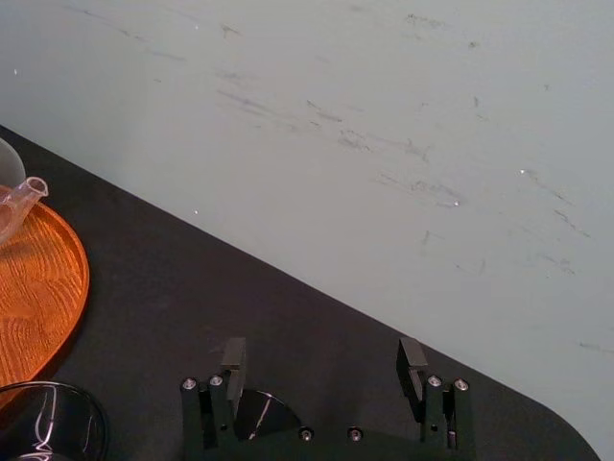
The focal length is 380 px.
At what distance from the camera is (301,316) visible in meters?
0.385

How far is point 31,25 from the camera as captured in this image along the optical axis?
17.25 inches

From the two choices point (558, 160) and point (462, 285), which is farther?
point (462, 285)

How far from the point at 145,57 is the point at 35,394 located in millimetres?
358

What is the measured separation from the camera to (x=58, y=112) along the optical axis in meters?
0.470

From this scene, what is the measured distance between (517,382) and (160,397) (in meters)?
0.377

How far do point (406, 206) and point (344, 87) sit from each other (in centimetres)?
13.2

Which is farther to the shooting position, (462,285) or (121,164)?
(121,164)

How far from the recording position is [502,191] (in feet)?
1.170

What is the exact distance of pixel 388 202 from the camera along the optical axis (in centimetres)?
39.0

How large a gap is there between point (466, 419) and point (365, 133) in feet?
0.941

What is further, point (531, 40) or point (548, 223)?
point (548, 223)

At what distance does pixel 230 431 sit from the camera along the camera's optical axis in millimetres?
139

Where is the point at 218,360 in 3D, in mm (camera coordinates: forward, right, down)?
(298, -72, 98)

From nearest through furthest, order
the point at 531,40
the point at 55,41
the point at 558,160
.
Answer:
1. the point at 531,40
2. the point at 558,160
3. the point at 55,41

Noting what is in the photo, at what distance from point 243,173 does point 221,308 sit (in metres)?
0.155

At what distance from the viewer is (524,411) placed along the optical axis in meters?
0.385

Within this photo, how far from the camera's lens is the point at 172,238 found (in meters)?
0.421

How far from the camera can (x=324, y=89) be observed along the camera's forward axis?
1.207 ft

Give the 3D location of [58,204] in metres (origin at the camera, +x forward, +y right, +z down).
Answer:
(0.401, -0.269, -0.035)

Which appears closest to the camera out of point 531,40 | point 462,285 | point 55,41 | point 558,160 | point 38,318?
point 38,318

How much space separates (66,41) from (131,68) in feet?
0.299

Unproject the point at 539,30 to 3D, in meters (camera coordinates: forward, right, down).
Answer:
(0.304, 0.187, -0.167)
